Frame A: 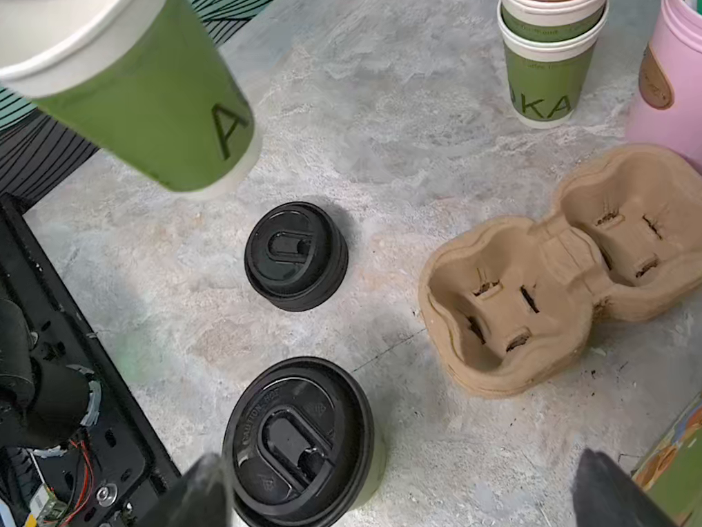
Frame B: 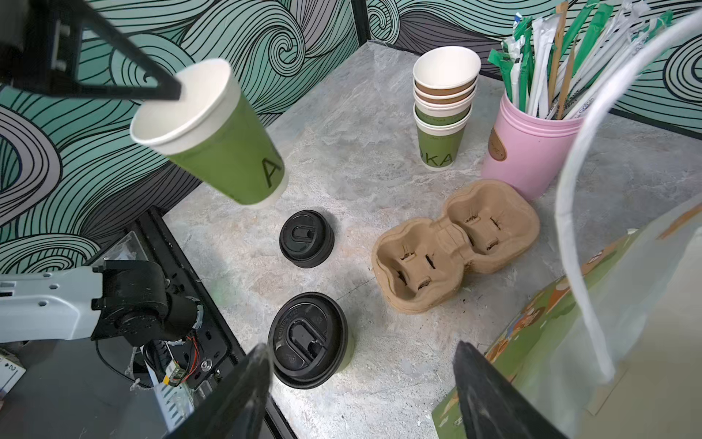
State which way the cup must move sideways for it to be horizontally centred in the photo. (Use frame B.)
right
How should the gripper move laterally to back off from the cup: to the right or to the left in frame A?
right
